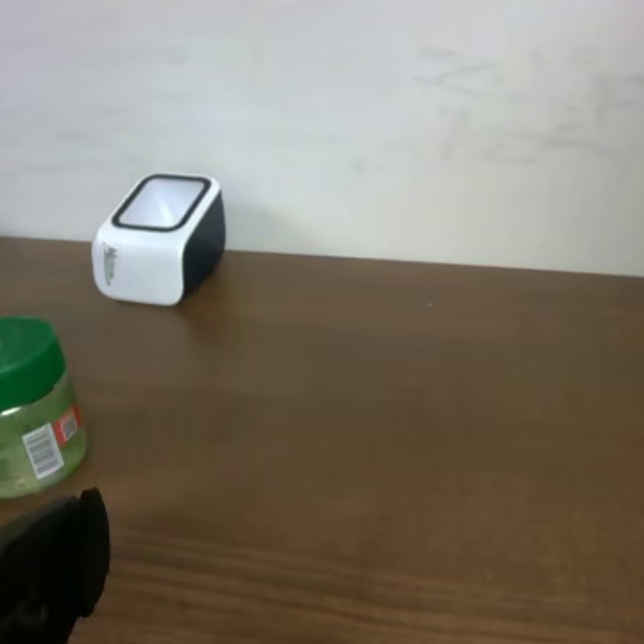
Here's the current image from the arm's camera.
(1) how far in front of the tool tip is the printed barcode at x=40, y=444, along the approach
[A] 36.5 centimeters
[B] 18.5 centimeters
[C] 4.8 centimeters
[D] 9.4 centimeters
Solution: B
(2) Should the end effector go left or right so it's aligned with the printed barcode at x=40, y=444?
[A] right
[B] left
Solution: B
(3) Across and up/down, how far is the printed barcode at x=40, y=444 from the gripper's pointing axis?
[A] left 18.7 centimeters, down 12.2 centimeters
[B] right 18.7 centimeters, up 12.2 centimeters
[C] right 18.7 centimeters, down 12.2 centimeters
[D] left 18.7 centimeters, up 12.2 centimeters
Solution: A
